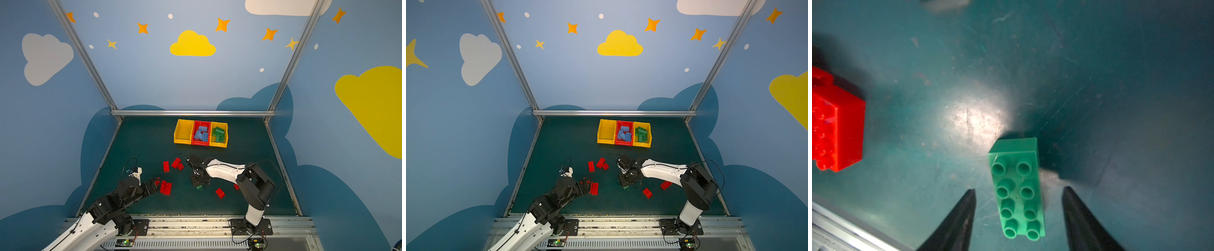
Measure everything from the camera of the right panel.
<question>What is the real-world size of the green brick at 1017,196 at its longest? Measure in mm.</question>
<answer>Looks like 66 millimeters.</answer>
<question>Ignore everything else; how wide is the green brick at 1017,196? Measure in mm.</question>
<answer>The green brick at 1017,196: about 30 millimeters.</answer>
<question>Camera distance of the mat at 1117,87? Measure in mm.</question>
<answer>It's roughly 85 millimeters from the lens.</answer>
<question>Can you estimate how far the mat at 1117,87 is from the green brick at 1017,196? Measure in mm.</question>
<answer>Approximately 90 millimeters.</answer>
